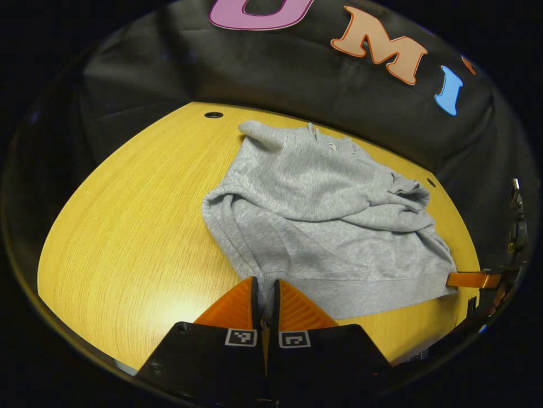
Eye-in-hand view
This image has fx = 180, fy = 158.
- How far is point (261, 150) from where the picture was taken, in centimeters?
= 30.1
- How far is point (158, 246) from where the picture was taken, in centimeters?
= 18.1
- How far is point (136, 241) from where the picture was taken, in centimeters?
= 17.6
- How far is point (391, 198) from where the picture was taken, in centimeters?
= 26.9
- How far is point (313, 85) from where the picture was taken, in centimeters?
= 39.3
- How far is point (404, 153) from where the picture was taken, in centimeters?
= 53.0
